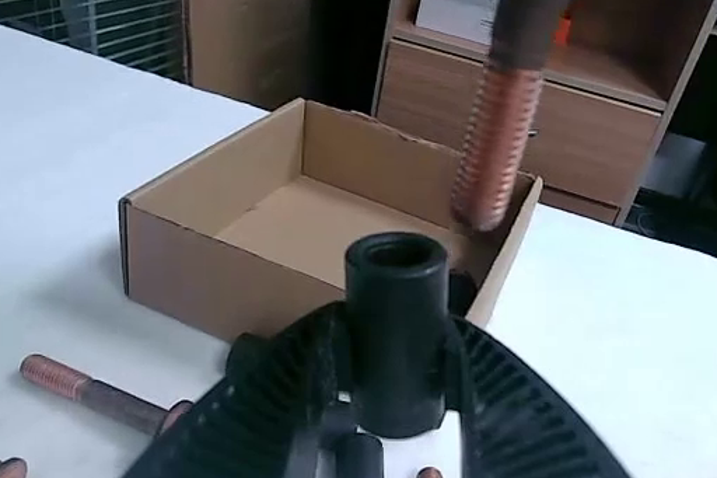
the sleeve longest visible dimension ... 0.042 metres.
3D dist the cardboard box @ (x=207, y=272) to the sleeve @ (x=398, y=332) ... 0.160 metres.
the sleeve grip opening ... 0.022 metres.
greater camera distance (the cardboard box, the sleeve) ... The cardboard box.
